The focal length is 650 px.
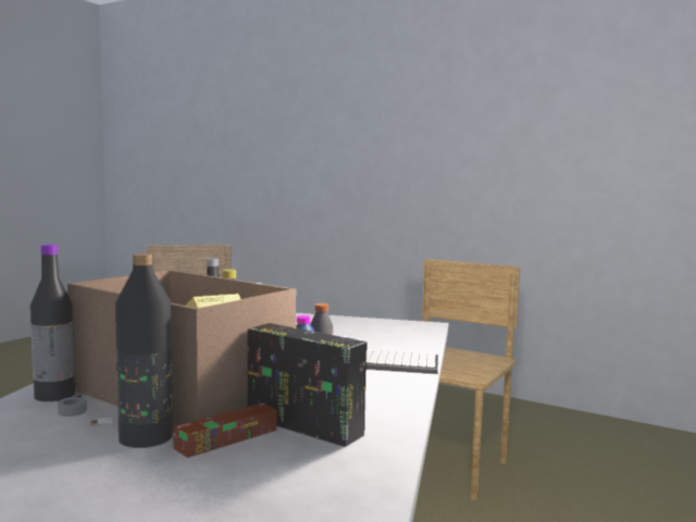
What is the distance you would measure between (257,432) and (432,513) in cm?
148.3

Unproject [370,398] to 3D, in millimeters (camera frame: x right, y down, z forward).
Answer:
(45, 277, 1305)

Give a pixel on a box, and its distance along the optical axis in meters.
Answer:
(224,430), 1.048 meters

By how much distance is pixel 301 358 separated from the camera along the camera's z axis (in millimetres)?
1098

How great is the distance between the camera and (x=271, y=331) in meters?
1.15

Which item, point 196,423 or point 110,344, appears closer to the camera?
point 196,423

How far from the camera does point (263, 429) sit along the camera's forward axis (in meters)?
1.10

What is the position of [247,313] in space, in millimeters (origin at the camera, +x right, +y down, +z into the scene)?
(-182, 96, 1166)

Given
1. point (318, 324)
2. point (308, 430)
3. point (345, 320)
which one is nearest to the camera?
point (308, 430)

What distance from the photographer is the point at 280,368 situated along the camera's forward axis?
1.13 metres

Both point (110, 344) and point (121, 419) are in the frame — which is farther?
point (110, 344)

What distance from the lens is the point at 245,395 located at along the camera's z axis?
3.875 feet

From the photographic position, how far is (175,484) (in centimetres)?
91.9

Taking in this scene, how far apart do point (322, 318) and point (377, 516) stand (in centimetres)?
61.5

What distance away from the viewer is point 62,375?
123.6cm

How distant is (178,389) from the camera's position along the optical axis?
1109 mm

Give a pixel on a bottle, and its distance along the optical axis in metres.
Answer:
(144, 358), 1.019 metres

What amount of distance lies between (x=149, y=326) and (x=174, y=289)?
1.541 feet

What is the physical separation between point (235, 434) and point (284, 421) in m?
0.10
